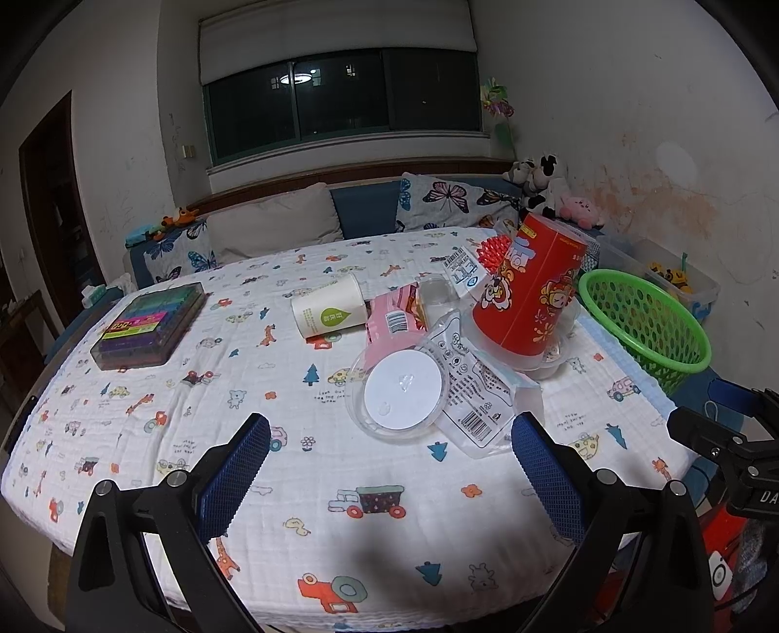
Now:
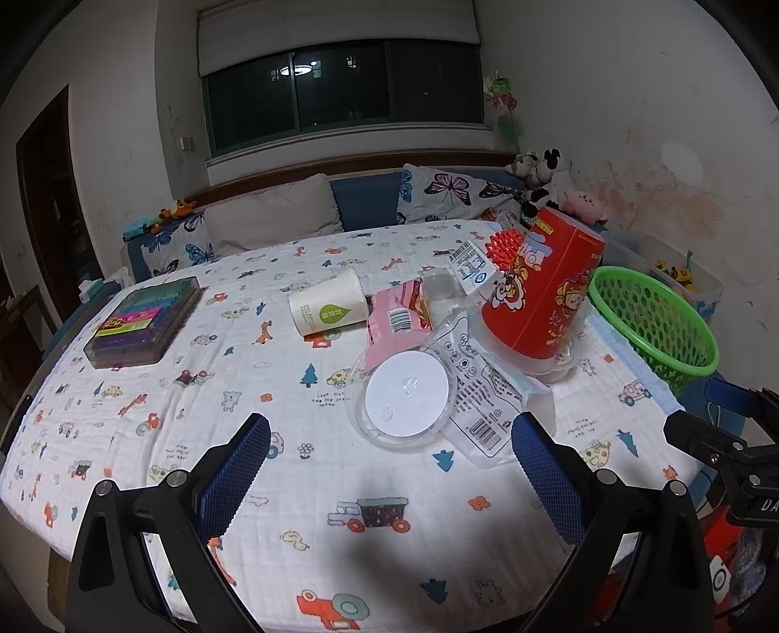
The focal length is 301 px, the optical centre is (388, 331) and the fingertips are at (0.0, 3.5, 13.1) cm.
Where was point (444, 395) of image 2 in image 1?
[438, 390]
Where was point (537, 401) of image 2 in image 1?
[525, 395]
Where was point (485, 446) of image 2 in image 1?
[477, 437]
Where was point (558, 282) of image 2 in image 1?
[542, 282]
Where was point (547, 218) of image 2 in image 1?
[530, 223]
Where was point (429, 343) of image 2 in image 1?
[424, 342]
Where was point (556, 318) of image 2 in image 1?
[541, 316]
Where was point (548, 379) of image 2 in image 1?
[538, 375]
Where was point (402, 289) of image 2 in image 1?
[399, 293]
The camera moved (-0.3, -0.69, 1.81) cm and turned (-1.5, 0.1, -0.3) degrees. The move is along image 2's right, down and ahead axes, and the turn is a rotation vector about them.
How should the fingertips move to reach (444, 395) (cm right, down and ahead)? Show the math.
Match in image 1: (438, 390)
Lens distortion: small
With the camera's turn undone = (438, 390) rotated by (1.5, -0.1, 0.3) degrees = (437, 382)
Disparity in y = 382 - 395 = -13 px
Pixels from centre = 382 - 331 = 51 px
Depth = (focal length * move down - pixels from centre * move ahead) / disparity = (301 * (-0.69) - 51 * 1.81) / (-13) = (-207.69 - 92.31) / (-13) = -300 / (-13) = 23.1 cm
Right of the camera ~ 4.4 cm
Down from the camera ~ 5.1 cm
Offset = (right, down, depth) - fingertips = (4.4, 5.1, 23.1) - (0.0, 3.5, 13.1) = (4.4, 1.6, 10.0) cm
Between the fingers? no
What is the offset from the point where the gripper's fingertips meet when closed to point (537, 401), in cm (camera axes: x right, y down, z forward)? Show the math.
Match in image 1: (525, 395)
Lens distortion: too large to triangulate
Depth by eye ~ 19.6 cm
Right of the camera ~ 10.8 cm
Down from the camera ~ 5.1 cm
Offset = (right, down, depth) - fingertips = (10.8, 5.1, 19.6) - (0.0, 3.5, 13.1) = (10.8, 1.6, 6.5) cm
Between the fingers? no
